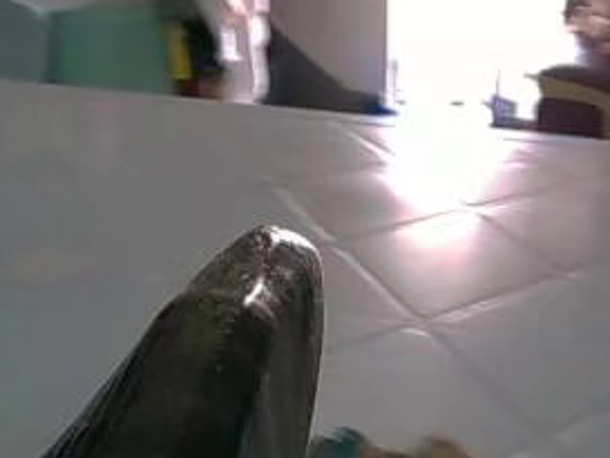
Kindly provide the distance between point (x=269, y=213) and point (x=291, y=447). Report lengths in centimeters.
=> about 52.2 centimeters
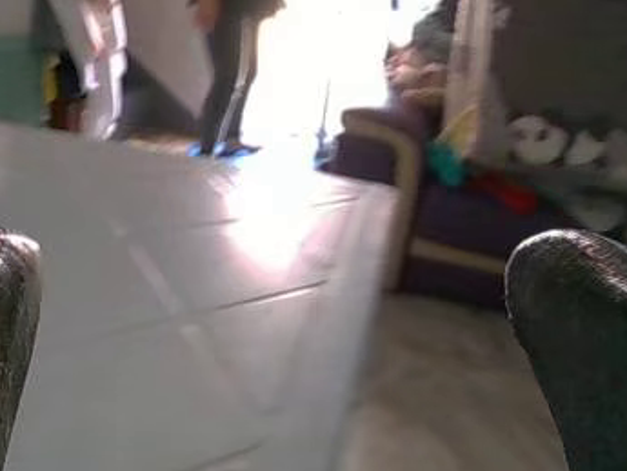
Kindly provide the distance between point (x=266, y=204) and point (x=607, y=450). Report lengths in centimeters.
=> about 49.4 centimeters
